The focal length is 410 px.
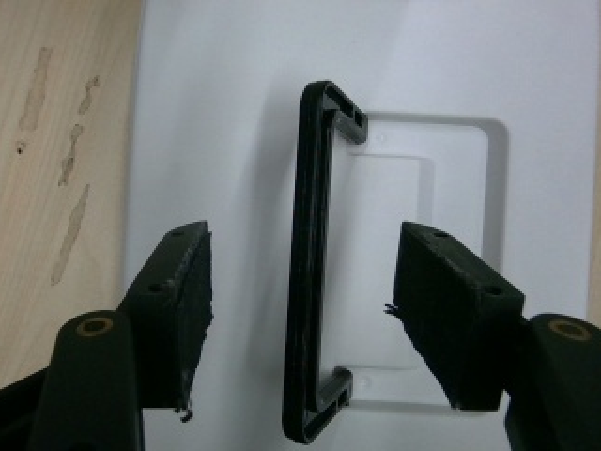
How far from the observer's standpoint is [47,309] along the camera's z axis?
17.9 centimetres

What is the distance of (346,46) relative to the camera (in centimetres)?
16.6

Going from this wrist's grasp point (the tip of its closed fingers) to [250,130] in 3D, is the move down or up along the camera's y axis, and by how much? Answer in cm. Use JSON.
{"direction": "up", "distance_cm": 4.7}

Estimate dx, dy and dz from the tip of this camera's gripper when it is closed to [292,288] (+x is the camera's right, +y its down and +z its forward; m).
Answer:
(-0.003, 0.010, 0.002)

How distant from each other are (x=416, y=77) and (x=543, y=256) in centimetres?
8.8

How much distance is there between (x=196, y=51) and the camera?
167 mm

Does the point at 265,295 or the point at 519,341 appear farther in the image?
the point at 265,295

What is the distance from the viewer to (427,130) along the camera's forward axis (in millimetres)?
167

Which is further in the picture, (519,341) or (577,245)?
(577,245)

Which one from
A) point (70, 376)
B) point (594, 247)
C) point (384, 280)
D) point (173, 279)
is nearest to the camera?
point (70, 376)

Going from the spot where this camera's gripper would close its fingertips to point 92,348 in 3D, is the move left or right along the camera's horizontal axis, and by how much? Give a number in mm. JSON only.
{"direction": "left", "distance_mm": 33}

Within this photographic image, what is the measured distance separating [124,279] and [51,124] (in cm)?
7.9

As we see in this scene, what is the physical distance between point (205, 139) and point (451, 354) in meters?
0.13

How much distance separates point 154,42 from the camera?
0.17m

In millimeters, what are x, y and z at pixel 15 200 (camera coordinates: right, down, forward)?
(-132, -12, 178)

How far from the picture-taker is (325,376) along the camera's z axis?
156 mm

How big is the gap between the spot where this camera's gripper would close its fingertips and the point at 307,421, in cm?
5.0

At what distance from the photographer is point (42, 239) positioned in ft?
0.59

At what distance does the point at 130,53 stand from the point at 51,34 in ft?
0.13

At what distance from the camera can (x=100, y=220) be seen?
18.0 centimetres

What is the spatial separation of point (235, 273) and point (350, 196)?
0.06 meters

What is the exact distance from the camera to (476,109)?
168mm

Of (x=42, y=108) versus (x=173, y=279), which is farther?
(x=42, y=108)

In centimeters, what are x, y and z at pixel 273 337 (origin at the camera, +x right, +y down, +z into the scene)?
(-1.1, 4.6, 16.7)

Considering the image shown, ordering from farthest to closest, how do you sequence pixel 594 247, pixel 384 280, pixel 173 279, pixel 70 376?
pixel 594 247
pixel 384 280
pixel 173 279
pixel 70 376

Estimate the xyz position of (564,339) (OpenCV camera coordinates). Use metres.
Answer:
(0.042, 0.018, 0.068)

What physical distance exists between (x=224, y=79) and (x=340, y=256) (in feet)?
0.28
